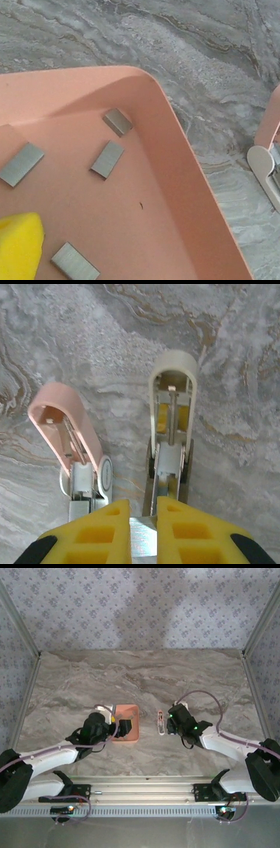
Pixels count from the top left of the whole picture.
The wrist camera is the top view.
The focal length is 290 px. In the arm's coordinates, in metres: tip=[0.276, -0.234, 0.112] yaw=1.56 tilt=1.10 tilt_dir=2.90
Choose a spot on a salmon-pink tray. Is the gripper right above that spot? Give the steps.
Salmon-pink tray: pixel (169, 109)
Going straight down, the gripper lands at: (95, 266)
Offset right in the picture ~ 0.028 m
Offset up in the picture ~ 0.090 m
Picture right, in the arm's axes = (cos(yaw), sin(yaw)) = (cos(1.56), sin(1.56)) = (0.011, 1.000)
Picture up, in the arm's axes = (-sin(yaw), cos(yaw)) = (-1.000, 0.011)
Move = offset right * picture right + offset up * picture up = 0.028 * (0.011, 1.000) + 0.090 * (-1.000, 0.011) = (-0.090, 0.029) m
Goal = tip + move = (0.276, -0.234) + (-0.090, 0.029) = (0.186, -0.205) m
Distance to move = sqrt((-0.090)**2 + 0.029**2) = 0.095 m
Lined up (within 0.02 m)? 0.095 >= 0.02, so no
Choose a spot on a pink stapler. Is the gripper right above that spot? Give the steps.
Pink stapler: pixel (278, 131)
Going straight down, the gripper lands at: (95, 266)
Offset right in the picture ~ 0.136 m
Offset up in the picture ~ 0.108 m
Picture right, in the arm's axes = (cos(yaw), sin(yaw)) = (cos(1.56), sin(1.56)) = (0.011, 1.000)
Picture up, in the arm's axes = (-sin(yaw), cos(yaw)) = (-1.000, 0.011)
Move = offset right * picture right + offset up * picture up = 0.136 * (0.011, 1.000) + 0.108 * (-1.000, 0.011) = (-0.107, 0.137) m
Goal = tip + move = (0.276, -0.234) + (-0.107, 0.137) = (0.169, -0.097) m
Distance to move = sqrt((-0.107)**2 + 0.137**2) = 0.174 m
Lined up (within 0.02 m)? 0.174 >= 0.02, so no
